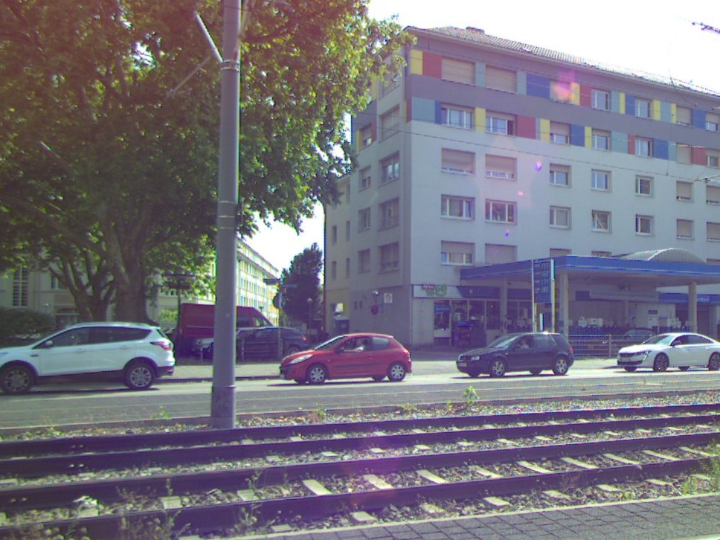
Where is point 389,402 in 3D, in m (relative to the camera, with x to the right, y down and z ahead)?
(0.55, 2.31, 13.33)

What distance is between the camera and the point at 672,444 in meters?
9.22

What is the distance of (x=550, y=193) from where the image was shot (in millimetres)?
48914

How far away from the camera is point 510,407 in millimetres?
12153

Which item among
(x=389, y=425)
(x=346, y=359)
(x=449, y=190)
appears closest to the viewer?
(x=389, y=425)

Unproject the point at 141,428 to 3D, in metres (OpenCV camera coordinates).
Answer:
(-3.13, 2.23, 11.22)

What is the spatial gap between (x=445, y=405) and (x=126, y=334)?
31.8 feet

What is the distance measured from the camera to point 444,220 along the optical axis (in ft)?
150

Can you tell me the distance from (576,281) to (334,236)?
20435 millimetres

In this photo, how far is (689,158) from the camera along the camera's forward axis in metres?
54.1

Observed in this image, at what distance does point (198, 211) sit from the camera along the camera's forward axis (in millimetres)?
33831

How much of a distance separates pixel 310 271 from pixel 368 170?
716 inches

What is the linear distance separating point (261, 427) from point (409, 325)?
34380 millimetres

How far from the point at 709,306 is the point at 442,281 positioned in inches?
957

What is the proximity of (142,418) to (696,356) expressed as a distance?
70.6 ft

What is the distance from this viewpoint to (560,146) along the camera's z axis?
163ft

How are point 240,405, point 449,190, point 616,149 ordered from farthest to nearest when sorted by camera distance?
1. point 616,149
2. point 449,190
3. point 240,405

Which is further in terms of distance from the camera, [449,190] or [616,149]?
[616,149]

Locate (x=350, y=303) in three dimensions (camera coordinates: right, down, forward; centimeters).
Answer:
(-52, 230, 5365)

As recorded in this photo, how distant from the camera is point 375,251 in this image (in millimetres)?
49322

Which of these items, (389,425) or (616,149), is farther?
(616,149)

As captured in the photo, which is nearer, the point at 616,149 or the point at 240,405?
the point at 240,405

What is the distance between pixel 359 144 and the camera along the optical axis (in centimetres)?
5267
